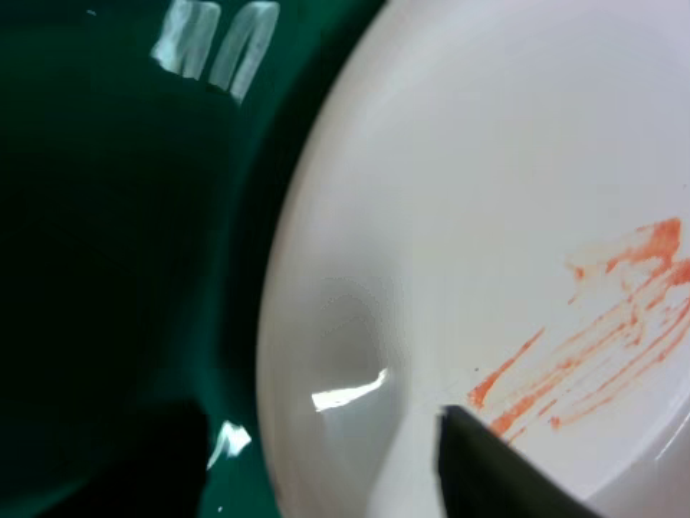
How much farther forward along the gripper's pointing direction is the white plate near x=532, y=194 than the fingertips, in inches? About 1.4 in.
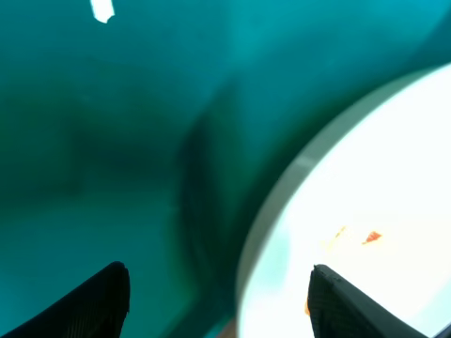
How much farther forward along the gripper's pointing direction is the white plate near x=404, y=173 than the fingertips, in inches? About 2.4 in.
